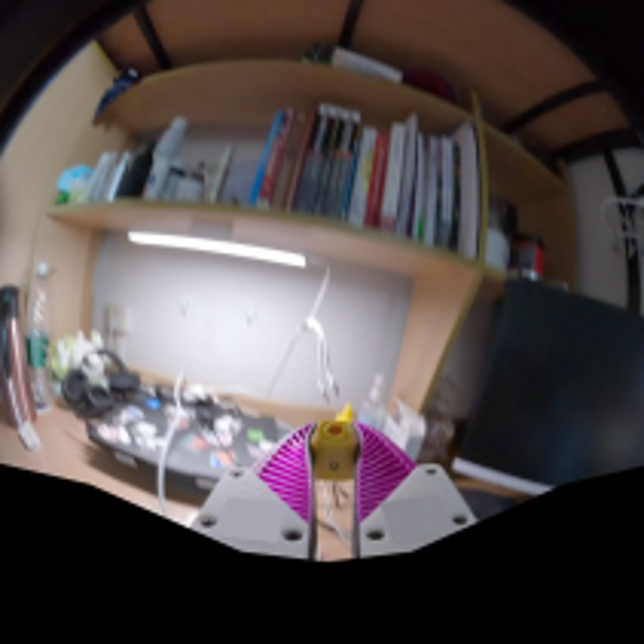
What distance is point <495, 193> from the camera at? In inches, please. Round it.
27 in
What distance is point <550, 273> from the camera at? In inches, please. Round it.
22 in
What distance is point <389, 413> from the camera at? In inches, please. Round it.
24 in
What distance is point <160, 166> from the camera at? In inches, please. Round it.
14 in
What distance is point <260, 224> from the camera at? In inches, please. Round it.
16 in
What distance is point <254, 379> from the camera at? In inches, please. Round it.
31 in
